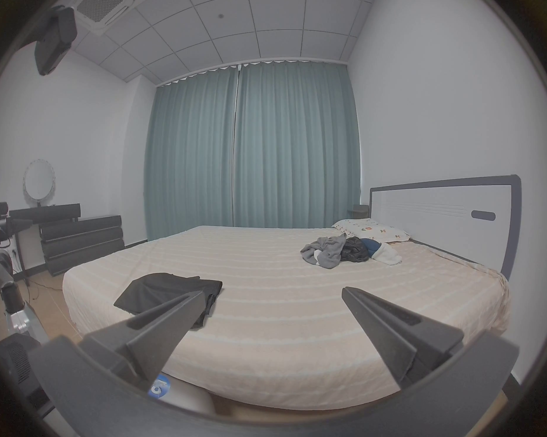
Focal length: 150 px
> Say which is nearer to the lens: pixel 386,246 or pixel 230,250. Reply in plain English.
The nearer to the camera, of pixel 386,246 and pixel 230,250, is pixel 386,246.
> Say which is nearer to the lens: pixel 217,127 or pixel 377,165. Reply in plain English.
The nearer to the camera, of pixel 217,127 and pixel 377,165, is pixel 377,165.
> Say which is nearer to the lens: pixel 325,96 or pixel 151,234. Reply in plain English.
The nearer to the camera, of pixel 325,96 and pixel 151,234, is pixel 325,96.
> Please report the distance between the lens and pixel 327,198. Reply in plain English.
From the lens, pixel 327,198 is about 191 cm away.
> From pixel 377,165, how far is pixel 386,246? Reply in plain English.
The distance separating pixel 377,165 and pixel 386,246 is roughly 120 cm.
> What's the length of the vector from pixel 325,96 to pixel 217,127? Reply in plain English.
distance from pixel 325,96 to pixel 217,127 is roughly 157 cm
